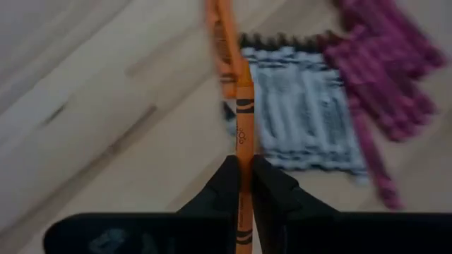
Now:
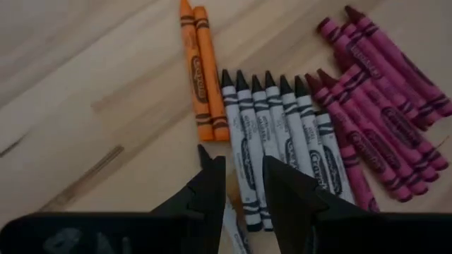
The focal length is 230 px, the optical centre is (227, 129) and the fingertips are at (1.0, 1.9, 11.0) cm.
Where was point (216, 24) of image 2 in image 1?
out of view
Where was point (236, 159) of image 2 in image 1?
[257, 111]
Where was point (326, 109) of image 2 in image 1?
[334, 65]
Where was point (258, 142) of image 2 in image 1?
[275, 96]
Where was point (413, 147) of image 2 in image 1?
[408, 96]
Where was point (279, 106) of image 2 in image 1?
[293, 64]
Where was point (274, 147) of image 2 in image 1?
[289, 99]
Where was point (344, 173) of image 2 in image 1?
[348, 119]
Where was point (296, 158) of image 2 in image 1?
[308, 108]
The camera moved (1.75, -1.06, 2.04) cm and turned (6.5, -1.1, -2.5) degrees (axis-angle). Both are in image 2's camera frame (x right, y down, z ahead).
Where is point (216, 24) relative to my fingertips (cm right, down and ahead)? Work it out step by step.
In image 1: out of view, so can't triangulate
Depth ≈ 14.6 cm
Right of the camera = (x − centre x) × depth ÷ focal length = (216 − 227) × 14.6 ÷ 230 = -0.7 cm
Down from the camera = (y − centre y) × depth ÷ focal length = (24 − 129) × 14.6 ÷ 230 = -6.7 cm
Offset = (right, down, depth) − fingertips = (-0.7, -6.7, 14.6) − (1.0, 1.9, 11.0) = (-1.7, -8.6, 3.6) cm
If I closed now, would that point be between the fingertips? no
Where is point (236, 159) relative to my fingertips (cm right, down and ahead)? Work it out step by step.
In image 1: (257, 111)
Lens distortion: small
Corrected for the turn = (257, 111) rotated by (-6.5, 1.1, 2.5) degrees = (262, 139)
Shift in x = 262 − 236 = 26 px
Pixels from centre = 262 − 227 = 35 px
Depth = (focal length × move right − pixels from centre × move ahead) ÷ shift = (230 × 1.75 − 35 × 2.04) ÷ 26 = (402.5 − 71.4) ÷ 26 = 331.1 ÷ 26 = 12.7 cm
Right of the camera = (x − centre x) × depth ÷ focal length = (236 − 227) × 12.7 ÷ 230 = 0.5 cm
Down from the camera = (y − centre y) × depth ÷ focal length = (159 − 129) × 12.7 ÷ 230 = 1.7 cm
Offset = (right, down, depth) − fingertips = (0.5, 1.7, 12.7) − (1.0, 1.9, 11.0) = (-0.5, -0.2, 1.7) cm
If I closed now, would that point be between the fingertips? no
